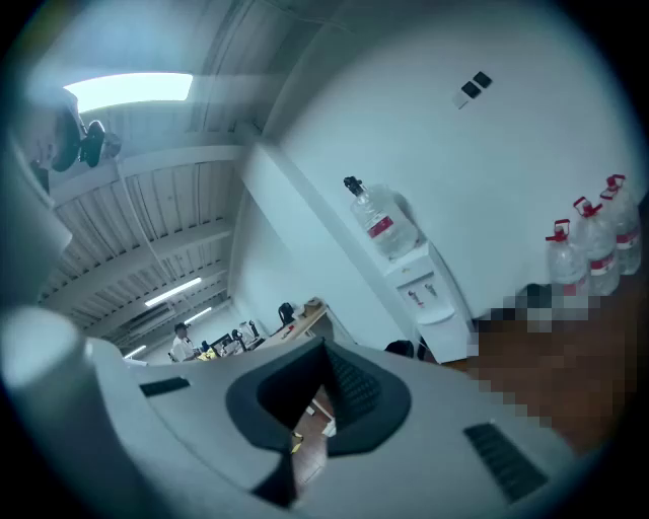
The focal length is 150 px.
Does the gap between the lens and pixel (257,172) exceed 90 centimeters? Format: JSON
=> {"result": true}
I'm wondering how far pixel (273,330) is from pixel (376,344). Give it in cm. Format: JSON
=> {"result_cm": 332.9}
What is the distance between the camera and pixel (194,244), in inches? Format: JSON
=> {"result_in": 84.5}
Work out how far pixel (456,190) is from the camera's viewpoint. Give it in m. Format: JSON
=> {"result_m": 0.711}
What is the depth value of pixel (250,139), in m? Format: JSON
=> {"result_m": 1.256}
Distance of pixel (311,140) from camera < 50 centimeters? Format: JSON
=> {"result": false}
